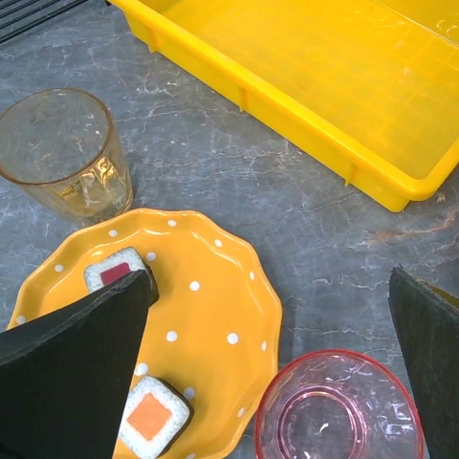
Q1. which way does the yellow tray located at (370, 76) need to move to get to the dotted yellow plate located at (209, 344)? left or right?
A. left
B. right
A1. A.

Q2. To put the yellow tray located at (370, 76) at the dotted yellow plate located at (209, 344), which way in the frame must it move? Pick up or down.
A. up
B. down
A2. B.

